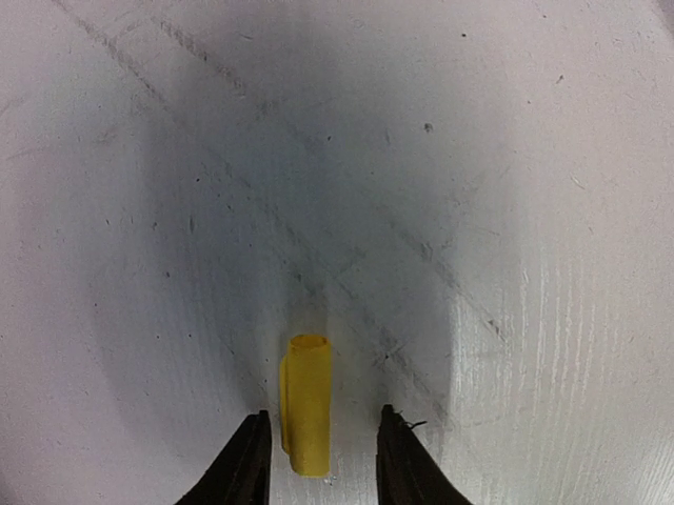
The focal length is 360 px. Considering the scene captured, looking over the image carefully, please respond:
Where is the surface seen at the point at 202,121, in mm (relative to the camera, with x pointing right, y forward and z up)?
(-34, 90, 34)

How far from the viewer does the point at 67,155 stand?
0.310 feet

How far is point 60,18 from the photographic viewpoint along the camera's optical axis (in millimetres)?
89

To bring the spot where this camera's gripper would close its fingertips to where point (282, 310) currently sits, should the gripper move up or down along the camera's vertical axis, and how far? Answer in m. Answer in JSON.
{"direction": "up", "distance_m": 0.034}

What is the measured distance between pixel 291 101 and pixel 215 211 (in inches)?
1.40

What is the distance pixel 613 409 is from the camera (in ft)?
0.303

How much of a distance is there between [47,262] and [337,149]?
4.17 inches

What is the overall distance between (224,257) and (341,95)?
0.174ft

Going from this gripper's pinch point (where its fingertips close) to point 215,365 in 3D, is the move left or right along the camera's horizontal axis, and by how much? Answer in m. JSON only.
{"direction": "left", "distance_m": 0.034}

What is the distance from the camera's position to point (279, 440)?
0.100 meters

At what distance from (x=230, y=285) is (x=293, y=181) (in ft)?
0.108

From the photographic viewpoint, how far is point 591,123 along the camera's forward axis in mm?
83

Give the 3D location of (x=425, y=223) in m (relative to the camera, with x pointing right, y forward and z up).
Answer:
(0.025, 0.090, 0.006)

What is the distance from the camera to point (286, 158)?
0.296ft

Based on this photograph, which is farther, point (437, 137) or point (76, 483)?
point (76, 483)

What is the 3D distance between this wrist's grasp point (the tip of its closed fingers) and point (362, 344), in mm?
27

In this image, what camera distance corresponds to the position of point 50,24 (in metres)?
0.089

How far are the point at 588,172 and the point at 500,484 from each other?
0.357ft

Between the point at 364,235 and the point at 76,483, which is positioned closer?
the point at 364,235

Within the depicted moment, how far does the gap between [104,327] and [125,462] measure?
5.9cm

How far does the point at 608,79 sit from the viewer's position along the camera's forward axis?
0.080 meters

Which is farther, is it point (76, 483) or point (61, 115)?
point (76, 483)

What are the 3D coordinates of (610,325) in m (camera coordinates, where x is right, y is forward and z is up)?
(0.091, 0.089, -0.026)

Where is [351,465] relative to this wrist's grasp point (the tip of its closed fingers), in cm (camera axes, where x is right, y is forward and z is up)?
(0.7, 0.6, -1.8)

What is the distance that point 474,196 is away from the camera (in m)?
0.088
